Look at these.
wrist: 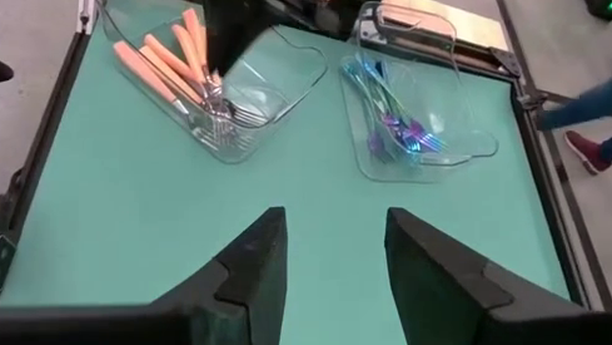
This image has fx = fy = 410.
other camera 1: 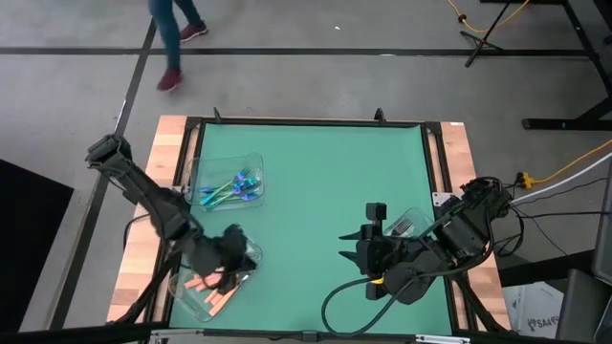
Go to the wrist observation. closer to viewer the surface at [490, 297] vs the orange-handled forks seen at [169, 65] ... The surface at [490, 297]
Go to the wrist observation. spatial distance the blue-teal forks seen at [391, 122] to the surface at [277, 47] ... 215 mm
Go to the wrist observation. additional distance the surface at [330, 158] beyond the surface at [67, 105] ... 94 mm
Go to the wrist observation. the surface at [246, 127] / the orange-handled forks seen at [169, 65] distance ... 135 mm
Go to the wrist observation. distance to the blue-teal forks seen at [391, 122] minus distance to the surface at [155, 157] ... 134 mm
